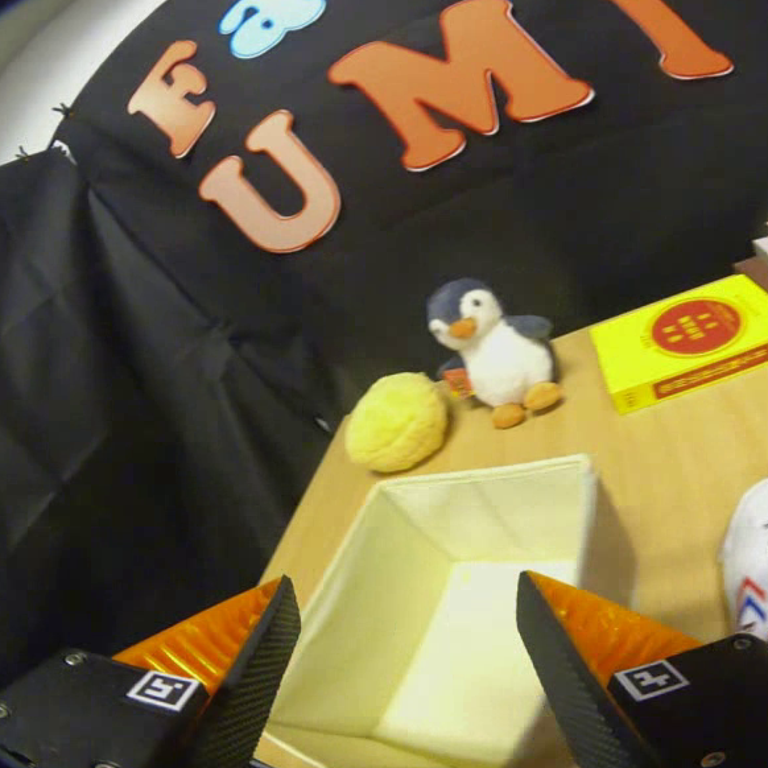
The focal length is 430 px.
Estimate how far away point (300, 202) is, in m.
0.75
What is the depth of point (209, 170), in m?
0.73
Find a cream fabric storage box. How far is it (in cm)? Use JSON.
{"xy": [466, 513], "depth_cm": 34.0}
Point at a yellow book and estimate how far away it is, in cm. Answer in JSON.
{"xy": [694, 339], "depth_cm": 44.0}
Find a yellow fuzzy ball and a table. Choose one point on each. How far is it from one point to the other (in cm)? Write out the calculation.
Yellow fuzzy ball: at (397, 422), depth: about 59.5 cm
Table: at (690, 467), depth: about 35.8 cm
Difference in the image plane: about 29.6 cm
Depth difference = 59.5 - 35.8 = 23.7 cm
Total distance = sqrt(difference in the image plane^2 + depth difference^2) = sqrt(29.6^2 + 23.7^2) = 37.9 cm
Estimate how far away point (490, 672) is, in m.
0.29
